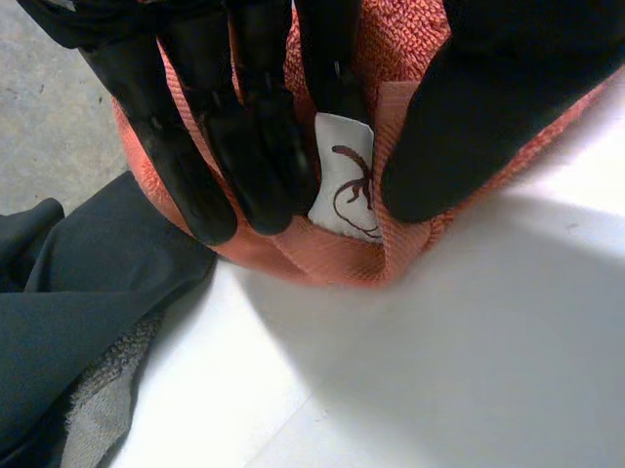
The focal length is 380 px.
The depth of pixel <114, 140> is 0.541m.
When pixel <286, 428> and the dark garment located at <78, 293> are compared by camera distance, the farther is the dark garment located at <78, 293>.
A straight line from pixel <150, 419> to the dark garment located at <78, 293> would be 0.057m long.
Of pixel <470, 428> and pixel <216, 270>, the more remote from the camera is pixel <216, 270>.
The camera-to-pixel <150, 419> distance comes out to 0.144m.
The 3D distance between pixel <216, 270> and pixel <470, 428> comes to 0.131m.
